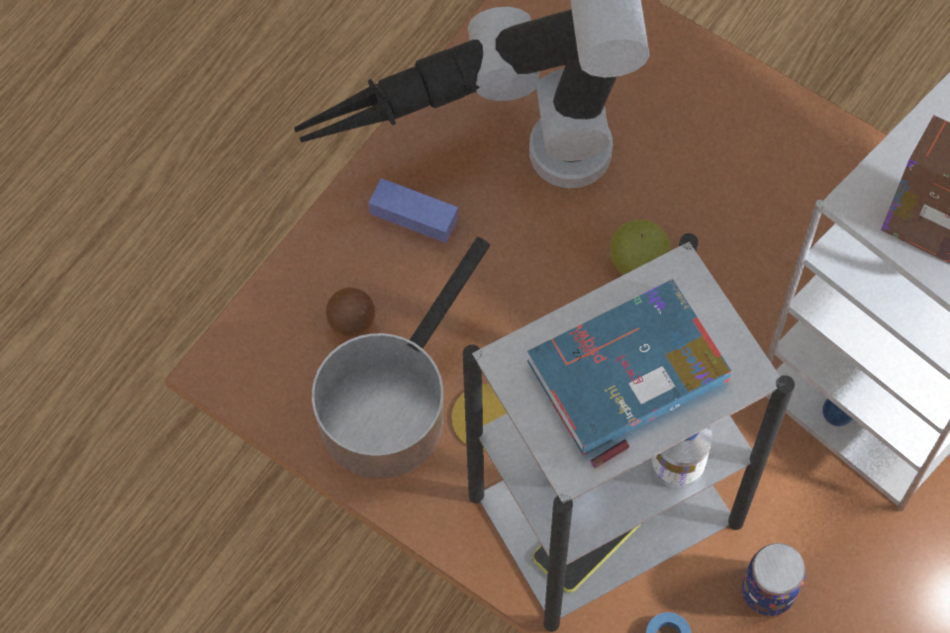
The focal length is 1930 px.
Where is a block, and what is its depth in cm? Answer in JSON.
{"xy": [414, 210], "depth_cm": 266.6}
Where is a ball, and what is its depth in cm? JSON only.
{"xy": [350, 312], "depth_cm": 257.0}
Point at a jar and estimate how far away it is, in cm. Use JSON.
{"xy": [773, 579], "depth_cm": 237.5}
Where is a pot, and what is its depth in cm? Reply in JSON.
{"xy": [387, 392], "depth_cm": 258.6}
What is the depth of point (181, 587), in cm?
320.3
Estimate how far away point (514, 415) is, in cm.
206.5
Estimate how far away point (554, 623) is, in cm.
241.8
